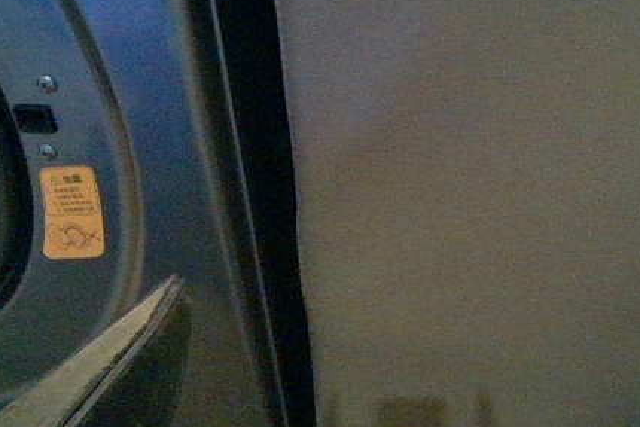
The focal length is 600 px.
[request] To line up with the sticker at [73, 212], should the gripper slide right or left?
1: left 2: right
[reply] 1
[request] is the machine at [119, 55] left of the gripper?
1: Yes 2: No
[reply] 1
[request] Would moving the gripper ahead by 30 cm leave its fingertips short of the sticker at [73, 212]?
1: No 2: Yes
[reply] 1
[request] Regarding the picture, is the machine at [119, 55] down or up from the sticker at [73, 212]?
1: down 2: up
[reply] 2
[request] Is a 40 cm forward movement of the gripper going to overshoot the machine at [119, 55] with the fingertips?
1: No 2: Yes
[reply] 2
